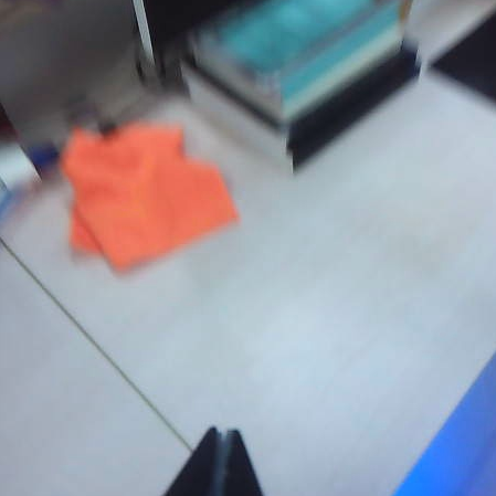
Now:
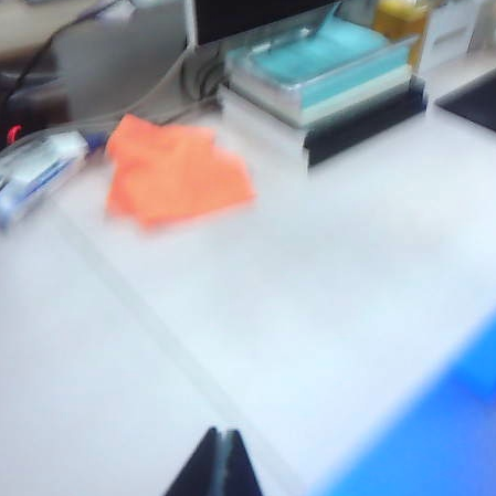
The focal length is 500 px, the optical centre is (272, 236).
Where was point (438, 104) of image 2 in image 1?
[431, 63]
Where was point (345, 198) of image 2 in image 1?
[338, 206]
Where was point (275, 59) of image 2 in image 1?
[247, 30]
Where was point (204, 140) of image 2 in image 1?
[172, 147]
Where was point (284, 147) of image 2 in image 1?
[265, 145]
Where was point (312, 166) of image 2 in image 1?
[298, 165]
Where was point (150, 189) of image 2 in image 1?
[118, 221]
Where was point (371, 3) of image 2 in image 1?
out of view
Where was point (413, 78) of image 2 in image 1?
[405, 38]
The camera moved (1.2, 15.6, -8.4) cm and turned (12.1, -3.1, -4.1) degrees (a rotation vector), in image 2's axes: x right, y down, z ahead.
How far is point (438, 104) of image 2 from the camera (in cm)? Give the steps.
Match in image 1: (431, 63)
Lens distortion: small
Without the rotation = (431, 63) rotated by (-12.1, 3.1, 4.1) degrees = (461, 185)
Parallax in y = 185 - 104 = 81 px
Pixels from centre = 185 - 236 = -51 px
Depth = (focal length * move down - pixels from centre * move ahead) / parallax = (500 * 15.6 - (-51) * (-8.4)) / 81 = (7800 - 428.4) / 81 = 7371.6 / 81 = 91.0 cm
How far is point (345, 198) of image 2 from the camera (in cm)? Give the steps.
Match in image 1: (338, 206)
Lens distortion: small
Without the rotation = (338, 206) rotated by (-12.1, 3.1, 4.1) degrees = (365, 318)
Parallax in y = 318 - 198 = 120 px
Pixels from centre = 318 - 236 = 82 px
Depth = (focal length * move down - pixels from centre * move ahead) / parallax = (500 * 15.6 - 82 * (-8.4)) / 120 = (7800 - (-688.8)) / 120 = 8488.8 / 120 = 70.7 cm
